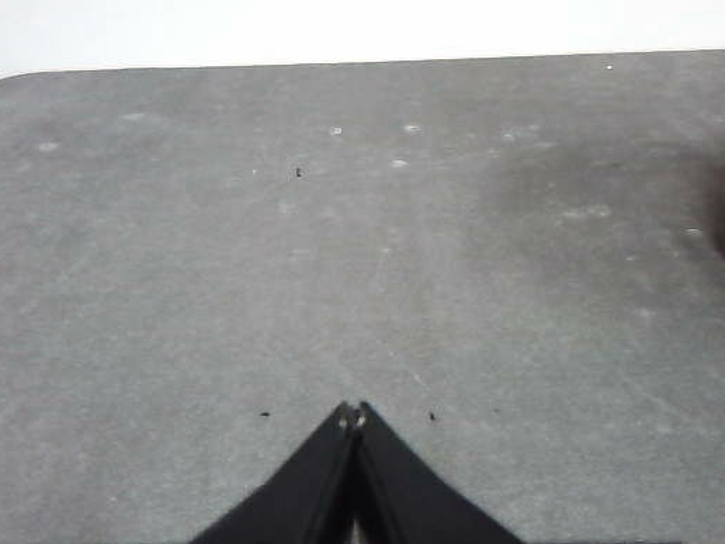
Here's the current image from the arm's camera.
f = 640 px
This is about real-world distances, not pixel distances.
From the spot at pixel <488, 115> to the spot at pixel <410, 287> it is 27.1 centimeters.
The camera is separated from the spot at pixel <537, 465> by 24.9 centimeters.
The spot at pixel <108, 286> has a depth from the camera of 35.7 centimeters.
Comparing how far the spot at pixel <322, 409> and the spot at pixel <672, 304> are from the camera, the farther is the spot at pixel <672, 304>.
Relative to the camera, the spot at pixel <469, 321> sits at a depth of 32.5 centimeters.
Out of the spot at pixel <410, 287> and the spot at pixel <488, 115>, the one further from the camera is the spot at pixel <488, 115>.
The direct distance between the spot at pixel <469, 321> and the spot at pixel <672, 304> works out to 10.7 centimeters.
